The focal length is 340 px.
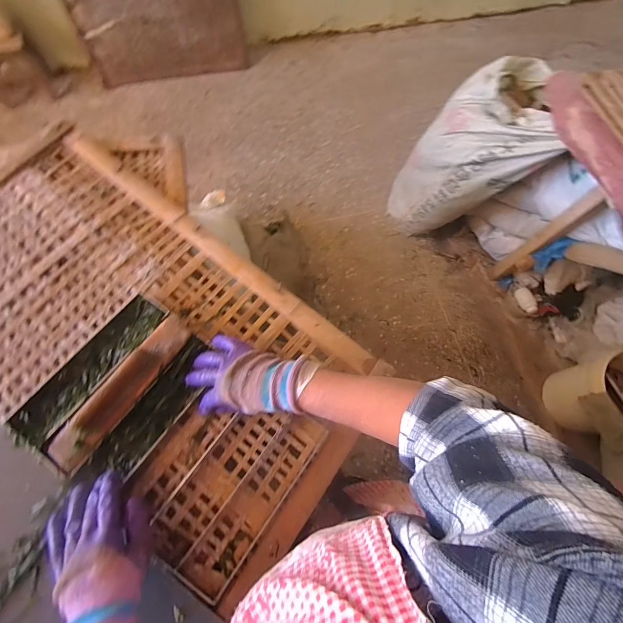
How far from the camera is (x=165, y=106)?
6.359 feet

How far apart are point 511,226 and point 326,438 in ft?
5.096

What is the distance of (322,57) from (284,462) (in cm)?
247.6

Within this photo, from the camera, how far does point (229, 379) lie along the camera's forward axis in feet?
1.435

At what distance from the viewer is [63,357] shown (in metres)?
0.512

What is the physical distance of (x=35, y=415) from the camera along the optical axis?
47.1 centimetres

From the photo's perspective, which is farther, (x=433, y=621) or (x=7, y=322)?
(x=7, y=322)

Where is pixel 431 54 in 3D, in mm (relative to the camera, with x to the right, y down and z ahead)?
(741, -1589, 2112)

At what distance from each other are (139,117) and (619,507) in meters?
2.361

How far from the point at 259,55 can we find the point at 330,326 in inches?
87.03

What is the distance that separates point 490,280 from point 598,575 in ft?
5.850

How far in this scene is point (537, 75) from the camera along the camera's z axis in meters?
1.168

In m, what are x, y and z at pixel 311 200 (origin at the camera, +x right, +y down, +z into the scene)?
(0.001, -0.573, 1.763)

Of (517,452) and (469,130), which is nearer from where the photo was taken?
(517,452)

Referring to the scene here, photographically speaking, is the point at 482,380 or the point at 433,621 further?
the point at 482,380

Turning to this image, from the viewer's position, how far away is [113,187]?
0.631m

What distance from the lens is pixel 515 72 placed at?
3.842 ft

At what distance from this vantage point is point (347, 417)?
15.35 inches

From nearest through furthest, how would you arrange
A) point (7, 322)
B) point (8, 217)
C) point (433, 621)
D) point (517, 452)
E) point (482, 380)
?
point (433, 621) < point (517, 452) < point (7, 322) < point (8, 217) < point (482, 380)

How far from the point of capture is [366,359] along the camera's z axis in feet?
1.790

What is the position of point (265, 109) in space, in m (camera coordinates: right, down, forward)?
(-0.259, -1.141, 1.934)

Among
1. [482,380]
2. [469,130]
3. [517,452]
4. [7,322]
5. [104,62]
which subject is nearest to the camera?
[517,452]

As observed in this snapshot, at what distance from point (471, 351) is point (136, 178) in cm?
149.7
